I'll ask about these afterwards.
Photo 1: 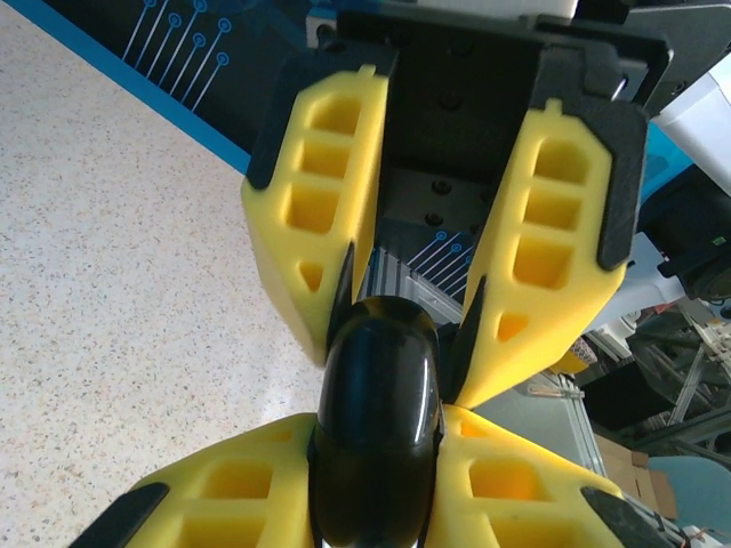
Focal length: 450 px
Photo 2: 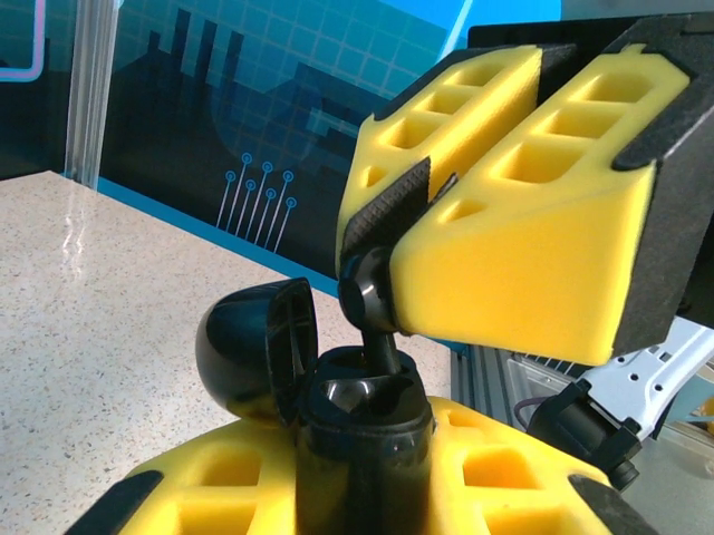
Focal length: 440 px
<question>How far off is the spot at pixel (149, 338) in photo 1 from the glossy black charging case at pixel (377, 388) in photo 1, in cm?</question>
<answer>39.2 cm.</answer>
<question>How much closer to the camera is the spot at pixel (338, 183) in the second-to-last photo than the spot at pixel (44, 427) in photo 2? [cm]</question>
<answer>24.5 cm.</answer>
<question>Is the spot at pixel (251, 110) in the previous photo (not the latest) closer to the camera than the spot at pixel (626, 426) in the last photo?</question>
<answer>Nope.</answer>
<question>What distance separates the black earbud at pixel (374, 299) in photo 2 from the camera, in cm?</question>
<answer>6.8 cm.</answer>
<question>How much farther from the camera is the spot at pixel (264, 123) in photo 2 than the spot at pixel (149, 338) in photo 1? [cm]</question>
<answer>27.4 cm.</answer>
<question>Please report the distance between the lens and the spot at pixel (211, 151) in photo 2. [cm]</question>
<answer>70.9 cm.</answer>
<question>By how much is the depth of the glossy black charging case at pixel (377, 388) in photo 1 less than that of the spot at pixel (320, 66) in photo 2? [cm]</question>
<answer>56.2 cm.</answer>
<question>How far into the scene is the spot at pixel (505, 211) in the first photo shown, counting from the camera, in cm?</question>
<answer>9.1 cm.</answer>
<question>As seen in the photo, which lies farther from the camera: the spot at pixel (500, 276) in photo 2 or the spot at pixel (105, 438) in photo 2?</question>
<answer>The spot at pixel (105, 438) in photo 2.</answer>
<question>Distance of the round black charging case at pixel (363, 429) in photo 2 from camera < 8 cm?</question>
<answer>Yep.</answer>
